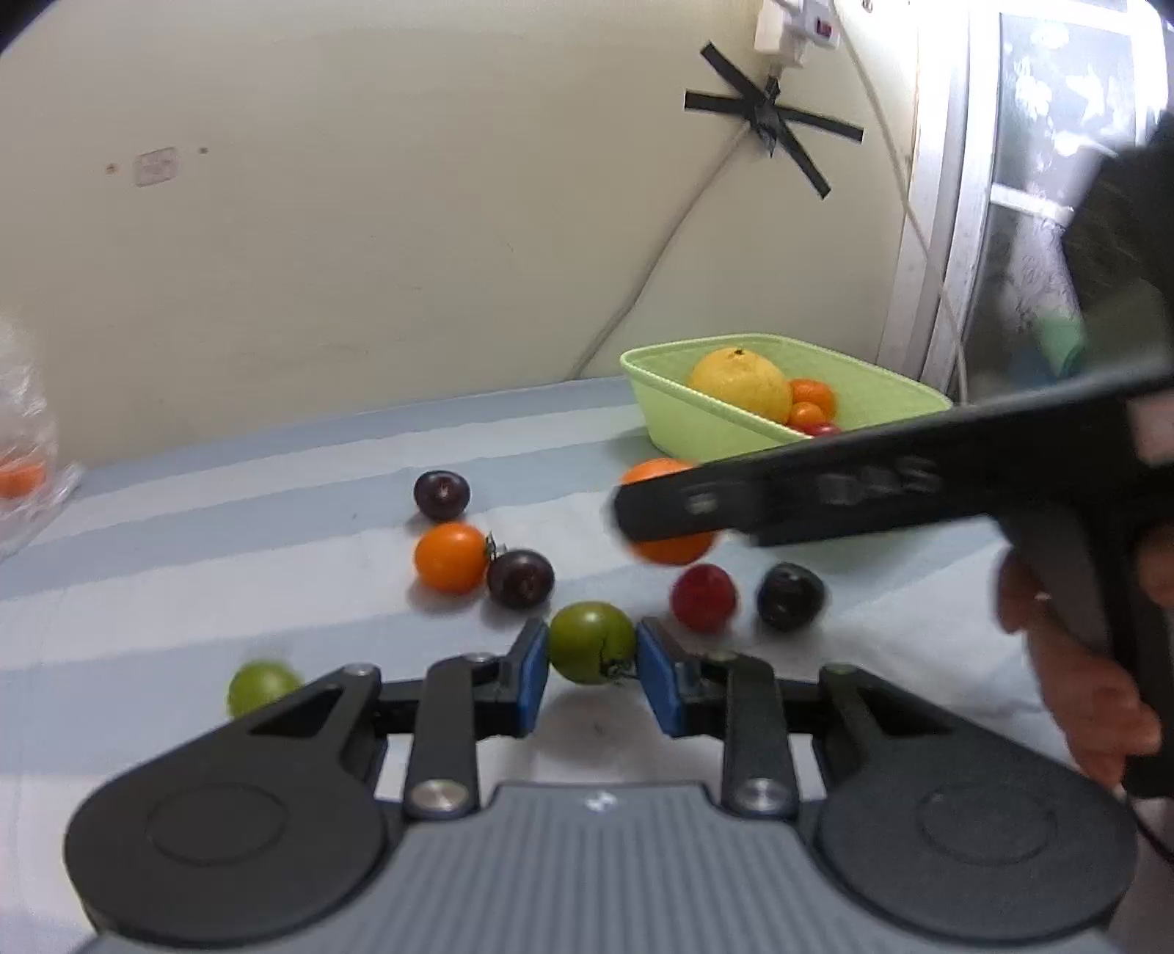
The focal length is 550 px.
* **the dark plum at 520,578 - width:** 2.6 cm
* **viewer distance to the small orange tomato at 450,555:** 20.4 cm
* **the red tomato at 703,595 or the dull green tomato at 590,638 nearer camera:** the dull green tomato
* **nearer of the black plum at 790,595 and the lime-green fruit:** the lime-green fruit
